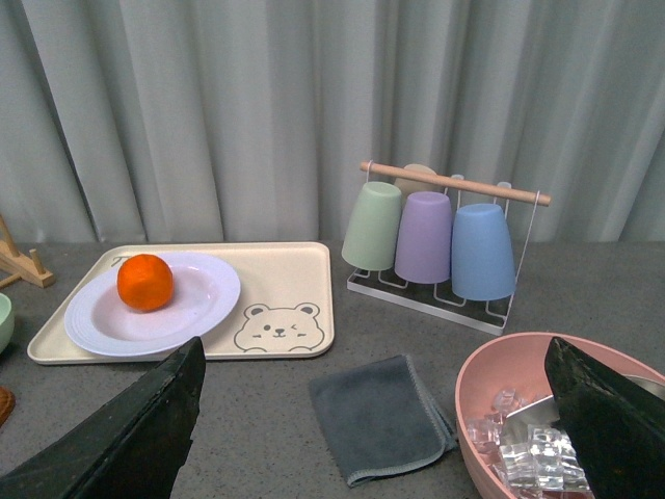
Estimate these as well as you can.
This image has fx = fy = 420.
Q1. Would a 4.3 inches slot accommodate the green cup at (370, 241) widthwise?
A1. Yes.

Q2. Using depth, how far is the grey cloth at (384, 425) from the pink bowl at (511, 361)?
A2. Around 5.6 inches.

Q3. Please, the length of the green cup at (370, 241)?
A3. Around 4.8 inches.

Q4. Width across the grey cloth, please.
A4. Around 4.7 inches.

